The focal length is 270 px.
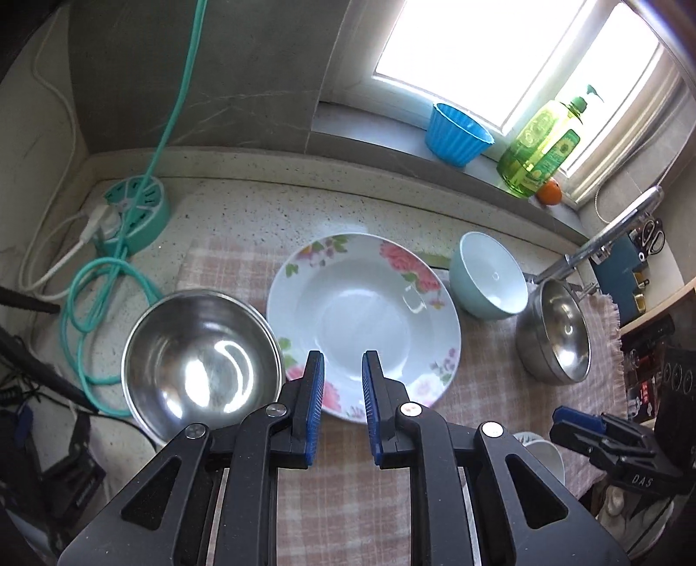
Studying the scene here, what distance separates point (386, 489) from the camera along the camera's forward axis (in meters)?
0.184

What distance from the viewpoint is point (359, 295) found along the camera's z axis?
0.267 meters

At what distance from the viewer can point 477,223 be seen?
1.471ft

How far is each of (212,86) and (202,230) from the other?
17.9 cm

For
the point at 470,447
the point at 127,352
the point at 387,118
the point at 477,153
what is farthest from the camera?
the point at 387,118

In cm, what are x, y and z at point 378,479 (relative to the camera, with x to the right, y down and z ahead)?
(3.1, 16.4, 18.7)

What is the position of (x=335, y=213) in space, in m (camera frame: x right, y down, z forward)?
(-0.011, -0.103, 0.356)

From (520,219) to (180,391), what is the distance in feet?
1.953

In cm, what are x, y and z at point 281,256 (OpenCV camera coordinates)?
(-6.2, -3.3, 26.4)

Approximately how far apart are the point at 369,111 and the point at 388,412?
0.446 metres

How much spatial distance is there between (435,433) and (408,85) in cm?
48.6

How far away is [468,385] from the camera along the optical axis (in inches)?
9.94

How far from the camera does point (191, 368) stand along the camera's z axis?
6.65 inches

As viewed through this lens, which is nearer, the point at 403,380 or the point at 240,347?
the point at 240,347

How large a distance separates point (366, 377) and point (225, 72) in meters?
0.329

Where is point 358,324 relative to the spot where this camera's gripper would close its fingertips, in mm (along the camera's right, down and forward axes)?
(15, -1, 121)

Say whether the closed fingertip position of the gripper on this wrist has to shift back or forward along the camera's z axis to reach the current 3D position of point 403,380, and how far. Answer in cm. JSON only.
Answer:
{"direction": "forward", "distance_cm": 9.5}

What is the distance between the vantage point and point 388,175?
35.7cm

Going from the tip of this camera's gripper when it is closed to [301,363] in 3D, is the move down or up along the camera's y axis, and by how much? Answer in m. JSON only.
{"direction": "down", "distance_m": 0.022}

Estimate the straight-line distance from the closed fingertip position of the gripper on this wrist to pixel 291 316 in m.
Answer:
0.095

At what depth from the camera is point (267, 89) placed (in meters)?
0.237

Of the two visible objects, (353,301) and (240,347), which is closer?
(240,347)

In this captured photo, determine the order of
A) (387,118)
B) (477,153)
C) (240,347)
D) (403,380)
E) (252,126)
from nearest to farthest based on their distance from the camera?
(240,347)
(403,380)
(252,126)
(477,153)
(387,118)

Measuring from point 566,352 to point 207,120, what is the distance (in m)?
0.572

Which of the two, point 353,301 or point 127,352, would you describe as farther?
point 353,301

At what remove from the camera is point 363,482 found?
183mm

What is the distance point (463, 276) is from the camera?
254 millimetres
